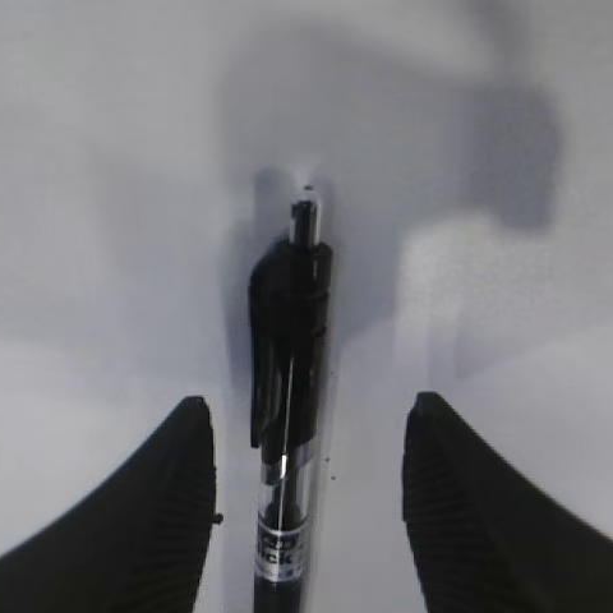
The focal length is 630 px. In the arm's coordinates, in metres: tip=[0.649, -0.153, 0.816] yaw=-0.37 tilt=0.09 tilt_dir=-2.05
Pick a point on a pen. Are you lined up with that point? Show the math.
Pen: pixel (287, 385)
Spot straight below the gripper: (306, 389)
Gap right in the picture ≈ -0.004 m
Gap up in the picture ≈ 0.002 m
Picture right, in the arm's axes = (cos(yaw), sin(yaw)) = (cos(-0.37), sin(-0.37)) = (0.932, -0.362)
Picture up, in the arm's axes = (-sin(yaw), cos(yaw)) = (0.362, 0.932)
Move = gap right * picture right + gap up * picture up = -0.004 * (0.932, -0.362) + 0.002 * (0.362, 0.932) = (-0.003, 0.003) m
Target = tip + move = (0.649, -0.153) + (-0.003, 0.003) = (0.646, -0.150) m
Length of the move = sqrt((-0.003)^2 + 0.003^2) = 0.004 m
Lined up (within 0.02 m)? 0.004 < 0.02, so yes
